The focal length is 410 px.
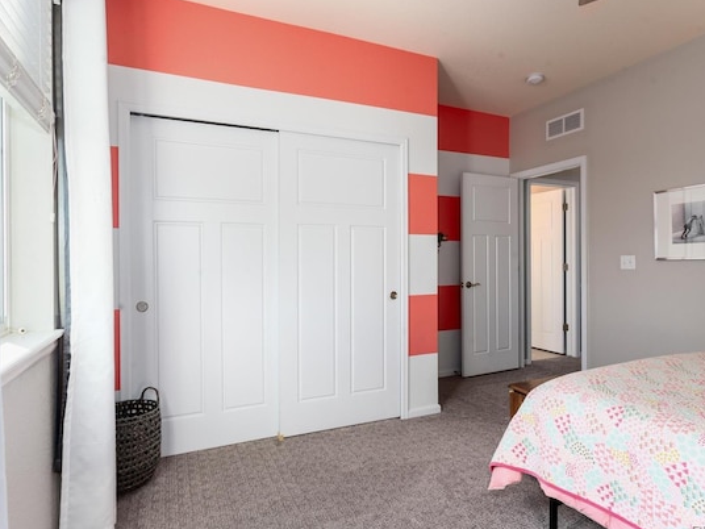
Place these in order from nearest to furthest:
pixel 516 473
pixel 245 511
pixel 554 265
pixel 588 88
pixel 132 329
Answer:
pixel 516 473, pixel 245 511, pixel 132 329, pixel 588 88, pixel 554 265

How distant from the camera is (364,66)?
9.28 ft

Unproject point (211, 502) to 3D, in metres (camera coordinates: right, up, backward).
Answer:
(-0.67, -1.12, -1.94)

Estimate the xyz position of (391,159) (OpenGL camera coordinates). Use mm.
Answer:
(280, 755, -2939)

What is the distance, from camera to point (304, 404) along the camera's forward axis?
2.70 m

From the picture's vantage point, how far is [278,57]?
2584 mm

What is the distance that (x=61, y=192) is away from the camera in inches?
64.5

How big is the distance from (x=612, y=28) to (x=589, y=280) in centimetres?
192

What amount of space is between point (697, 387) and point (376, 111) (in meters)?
2.32

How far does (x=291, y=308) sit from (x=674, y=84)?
3115mm

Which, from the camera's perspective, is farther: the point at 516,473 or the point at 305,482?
the point at 305,482

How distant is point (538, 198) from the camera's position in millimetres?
5229

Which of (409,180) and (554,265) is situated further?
(554,265)

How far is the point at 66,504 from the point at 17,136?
143 cm

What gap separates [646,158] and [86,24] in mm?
3593

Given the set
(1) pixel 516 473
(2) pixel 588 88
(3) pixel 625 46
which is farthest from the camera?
(2) pixel 588 88

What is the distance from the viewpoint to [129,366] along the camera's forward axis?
2289mm

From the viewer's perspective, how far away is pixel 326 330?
9.08ft

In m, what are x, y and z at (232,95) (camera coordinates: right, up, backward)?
(-0.73, 1.02, -2.47)

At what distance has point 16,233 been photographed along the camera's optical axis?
5.20 ft

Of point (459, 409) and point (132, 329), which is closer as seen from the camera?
point (132, 329)

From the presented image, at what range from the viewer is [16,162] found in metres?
1.57

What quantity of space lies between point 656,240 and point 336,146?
8.02 ft
